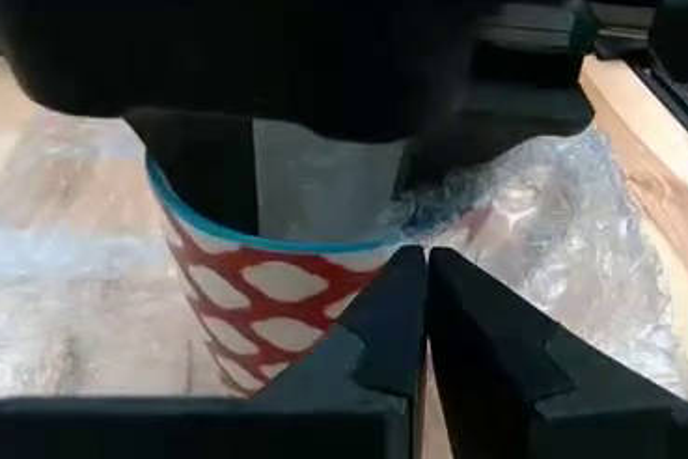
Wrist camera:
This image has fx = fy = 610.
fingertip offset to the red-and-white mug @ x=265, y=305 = 3.7 cm to the left / 2.5 cm down / 3.0 cm forward
